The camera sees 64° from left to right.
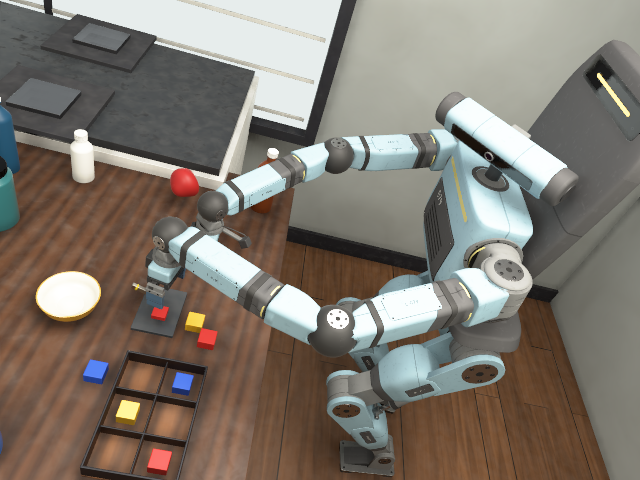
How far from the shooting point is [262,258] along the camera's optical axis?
1498 millimetres

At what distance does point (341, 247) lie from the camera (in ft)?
9.588

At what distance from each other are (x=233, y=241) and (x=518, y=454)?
1.699 meters

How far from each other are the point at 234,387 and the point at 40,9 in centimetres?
181.2

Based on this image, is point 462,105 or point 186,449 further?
point 462,105

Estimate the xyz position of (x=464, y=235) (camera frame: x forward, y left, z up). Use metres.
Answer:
(1.245, -0.349, 0.011)

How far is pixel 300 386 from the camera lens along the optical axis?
228.3 cm

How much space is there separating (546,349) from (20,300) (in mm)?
2578

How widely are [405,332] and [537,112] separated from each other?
1.669 m

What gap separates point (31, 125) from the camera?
1522 mm

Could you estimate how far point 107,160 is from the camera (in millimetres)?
1608

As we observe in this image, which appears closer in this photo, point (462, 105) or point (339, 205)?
point (462, 105)

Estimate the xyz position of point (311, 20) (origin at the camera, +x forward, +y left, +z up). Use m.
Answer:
(2.043, 0.034, 0.869)

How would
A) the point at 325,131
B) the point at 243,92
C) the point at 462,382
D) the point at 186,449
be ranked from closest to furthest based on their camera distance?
1. the point at 186,449
2. the point at 462,382
3. the point at 243,92
4. the point at 325,131

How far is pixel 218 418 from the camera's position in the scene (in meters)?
1.125

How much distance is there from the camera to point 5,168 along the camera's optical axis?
1246 mm

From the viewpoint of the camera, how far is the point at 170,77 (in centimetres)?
194.0

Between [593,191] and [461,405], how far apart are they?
5.223ft

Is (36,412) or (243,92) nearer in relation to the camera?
(36,412)

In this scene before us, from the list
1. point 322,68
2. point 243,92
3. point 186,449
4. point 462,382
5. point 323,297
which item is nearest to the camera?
point 186,449

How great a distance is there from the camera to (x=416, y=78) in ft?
7.345

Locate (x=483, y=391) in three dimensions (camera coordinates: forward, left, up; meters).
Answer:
(2.521, -0.799, -0.740)

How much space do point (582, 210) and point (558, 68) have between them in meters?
1.306
